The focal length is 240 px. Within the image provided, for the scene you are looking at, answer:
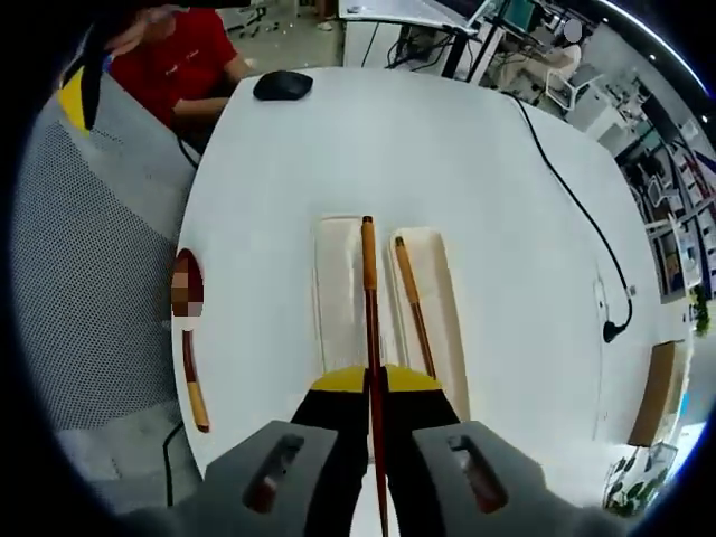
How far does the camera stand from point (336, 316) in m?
0.203

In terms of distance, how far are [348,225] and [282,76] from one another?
0.281 m

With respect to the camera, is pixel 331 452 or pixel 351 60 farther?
pixel 351 60

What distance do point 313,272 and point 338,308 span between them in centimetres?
4.0

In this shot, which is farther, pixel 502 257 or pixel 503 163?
pixel 503 163

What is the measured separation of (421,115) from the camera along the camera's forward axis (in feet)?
0.994

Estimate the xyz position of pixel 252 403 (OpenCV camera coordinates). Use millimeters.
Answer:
(-108, 130, 168)

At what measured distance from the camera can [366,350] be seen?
0.196 meters

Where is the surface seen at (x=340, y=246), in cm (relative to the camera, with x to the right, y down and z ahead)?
(-2.9, -1.4, 22.3)

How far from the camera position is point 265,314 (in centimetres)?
19.5

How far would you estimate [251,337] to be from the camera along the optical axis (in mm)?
187

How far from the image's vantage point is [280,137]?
0.261m

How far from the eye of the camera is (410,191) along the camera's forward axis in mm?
253

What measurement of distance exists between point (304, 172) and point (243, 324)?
17.3 centimetres

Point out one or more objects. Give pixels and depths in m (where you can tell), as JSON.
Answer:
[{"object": "wooden spoon", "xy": [190, 375], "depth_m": 0.157}, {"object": "mesh chair", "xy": [96, 269]}, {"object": "black mouse", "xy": [282, 86], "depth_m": 0.270}, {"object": "red shirt", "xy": [179, 67]}, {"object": "black cable", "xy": [563, 186]}, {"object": "brown chopstick", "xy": [367, 280]}]

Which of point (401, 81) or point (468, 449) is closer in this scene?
point (468, 449)

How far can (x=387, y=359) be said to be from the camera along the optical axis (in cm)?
19.6

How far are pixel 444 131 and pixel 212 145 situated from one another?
336mm
